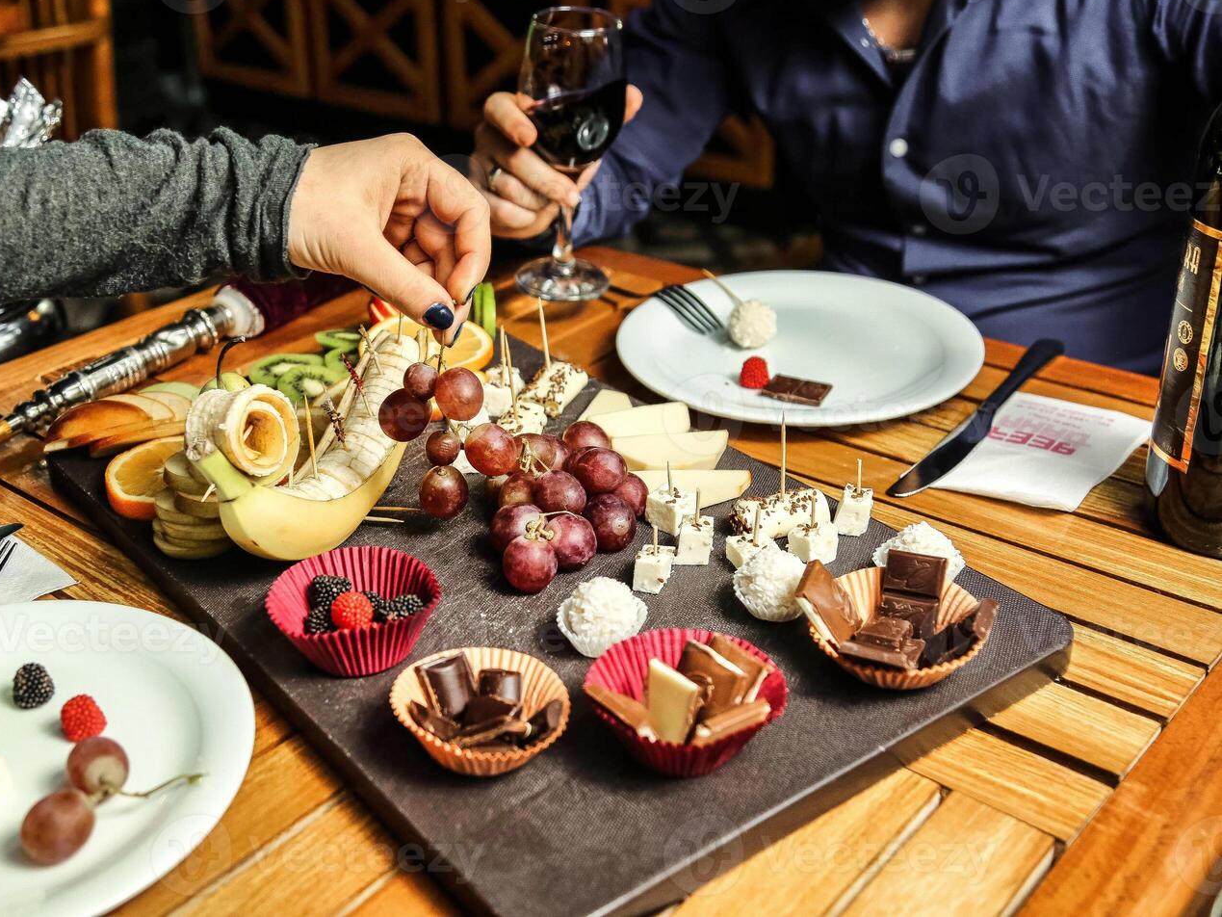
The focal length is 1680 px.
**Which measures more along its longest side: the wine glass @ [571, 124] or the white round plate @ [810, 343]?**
the white round plate

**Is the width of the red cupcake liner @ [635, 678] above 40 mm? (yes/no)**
yes

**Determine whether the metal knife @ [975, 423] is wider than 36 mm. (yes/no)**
no

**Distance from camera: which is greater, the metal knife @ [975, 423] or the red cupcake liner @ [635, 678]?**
the metal knife

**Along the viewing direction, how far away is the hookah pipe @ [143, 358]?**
1106 mm

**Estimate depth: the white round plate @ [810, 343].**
1162 mm

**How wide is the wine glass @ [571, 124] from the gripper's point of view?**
65 mm

